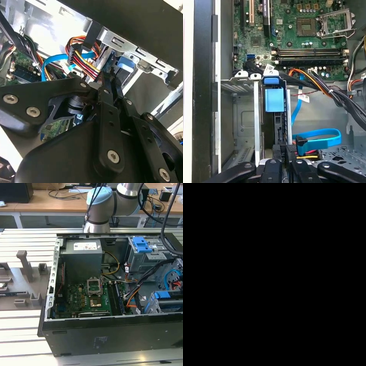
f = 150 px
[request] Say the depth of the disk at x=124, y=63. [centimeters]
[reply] 14.6 cm.
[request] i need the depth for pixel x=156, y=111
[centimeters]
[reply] 16.9 cm.
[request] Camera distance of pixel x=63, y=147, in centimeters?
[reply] 6.9 cm.
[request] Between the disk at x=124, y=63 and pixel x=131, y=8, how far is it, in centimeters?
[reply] 5.0 cm.
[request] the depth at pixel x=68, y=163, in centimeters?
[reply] 6.3 cm.
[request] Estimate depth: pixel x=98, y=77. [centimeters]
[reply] 15.7 cm.
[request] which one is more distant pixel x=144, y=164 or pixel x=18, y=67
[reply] Pixel x=18, y=67.
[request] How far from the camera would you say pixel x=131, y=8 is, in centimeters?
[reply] 10.9 cm.
